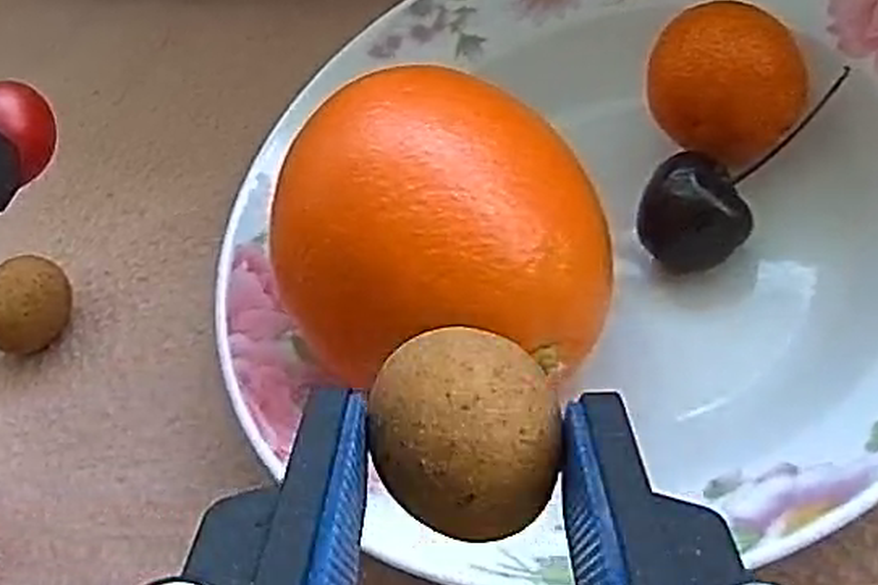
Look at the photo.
Suppose the image is mirrored top-to-bottom; is the small mandarin at pixel (725, 78) then positioned higher in it than the brown longan at pixel (466, 453)? No
An arrow drawn on the photo from the brown longan at pixel (466, 453) to the loose longan at pixel (26, 304) points which way horizontally, right or left? Left
Suppose you stand behind the camera facing the same way. Which shoulder, left or right, is the dark cherry at pixel (692, 207) farther from? Left
Under the rule 'ignore the small mandarin at pixel (725, 78) unless it is the nearer of it and the brown longan at pixel (466, 453) to the lens', is the small mandarin at pixel (725, 78) ignored? Yes
Someone sees this photo directly on a screen. Which half, left or right, should they look at to find the small mandarin at pixel (725, 78)? Right
Approaching the brown longan at pixel (466, 453) to sweep it over to the dark cherry at pixel (692, 207): come at it from the right or left, in camera terms? Left
